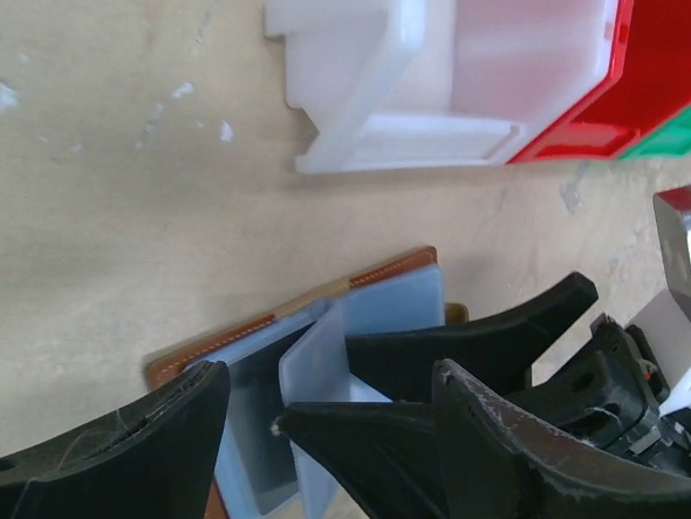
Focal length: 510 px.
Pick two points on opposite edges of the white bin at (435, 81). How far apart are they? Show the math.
True size ≈ 12.8 cm
Opposite edges: (286, 86), (593, 86)
Size in pixels = 593 - 286 = 307 px
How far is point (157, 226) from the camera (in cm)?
18.6
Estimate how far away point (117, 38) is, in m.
0.16
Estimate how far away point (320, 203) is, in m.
0.23
